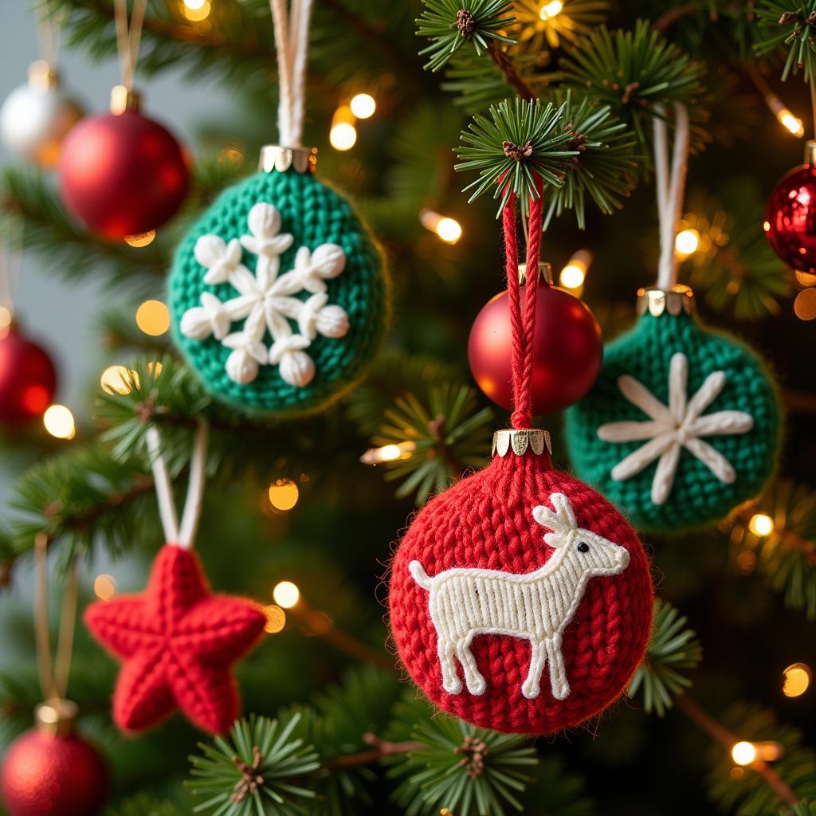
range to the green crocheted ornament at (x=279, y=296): 46.2 centimeters.
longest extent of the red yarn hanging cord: 7.6 centimeters.
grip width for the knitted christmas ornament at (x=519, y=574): 7.4 centimeters.
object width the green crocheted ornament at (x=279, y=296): 7.5 centimeters.
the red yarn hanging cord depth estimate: 40.7 centimeters.
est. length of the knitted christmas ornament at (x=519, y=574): 15.5 centimeters.
